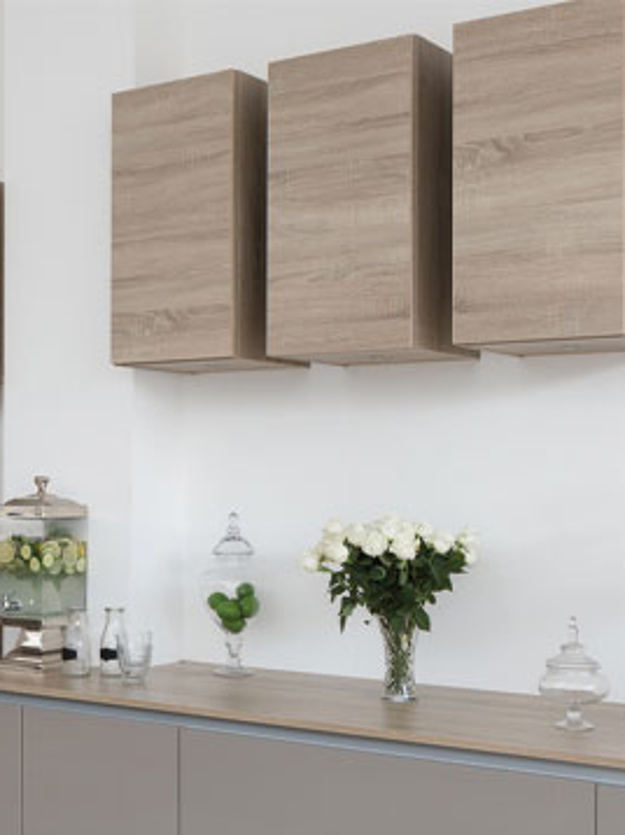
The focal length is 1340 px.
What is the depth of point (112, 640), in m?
3.609
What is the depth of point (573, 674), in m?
2.919
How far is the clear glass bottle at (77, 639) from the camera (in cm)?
367.2
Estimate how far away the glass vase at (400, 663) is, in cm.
327.5
